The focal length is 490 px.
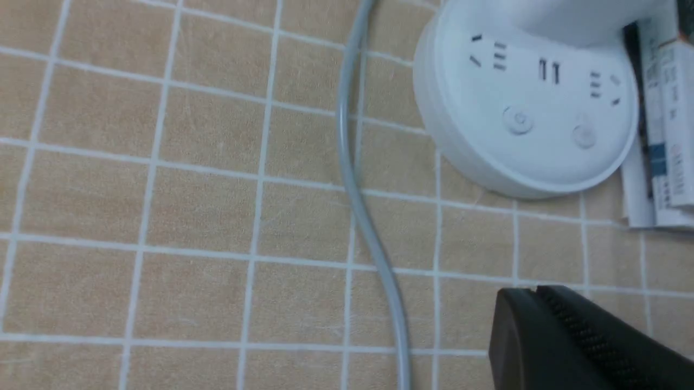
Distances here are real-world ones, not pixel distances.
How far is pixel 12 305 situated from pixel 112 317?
3.9cm

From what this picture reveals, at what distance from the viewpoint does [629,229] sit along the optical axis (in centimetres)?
30.8

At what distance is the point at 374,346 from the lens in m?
0.25

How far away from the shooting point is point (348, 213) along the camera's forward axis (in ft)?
0.83

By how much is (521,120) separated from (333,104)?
0.10m

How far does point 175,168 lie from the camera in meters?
0.23

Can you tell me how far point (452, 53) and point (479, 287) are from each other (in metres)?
0.13

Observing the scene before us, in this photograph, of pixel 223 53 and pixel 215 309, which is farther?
pixel 223 53

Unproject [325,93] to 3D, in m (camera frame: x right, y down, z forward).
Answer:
(-0.013, -0.057, 0.262)

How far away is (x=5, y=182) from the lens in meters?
0.21

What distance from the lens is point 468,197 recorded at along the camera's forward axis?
10.92 inches

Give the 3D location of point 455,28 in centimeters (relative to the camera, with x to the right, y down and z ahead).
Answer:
(5.7, -9.2, 26.1)

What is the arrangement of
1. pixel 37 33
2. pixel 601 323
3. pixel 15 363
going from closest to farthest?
pixel 601 323 < pixel 15 363 < pixel 37 33

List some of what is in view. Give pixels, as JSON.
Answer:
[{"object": "white cord", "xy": [353, 189]}]

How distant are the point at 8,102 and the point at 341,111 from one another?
0.501 feet

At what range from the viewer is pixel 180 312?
222 mm

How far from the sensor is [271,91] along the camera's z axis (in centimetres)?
25.3

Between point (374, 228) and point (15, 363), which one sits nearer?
point (15, 363)
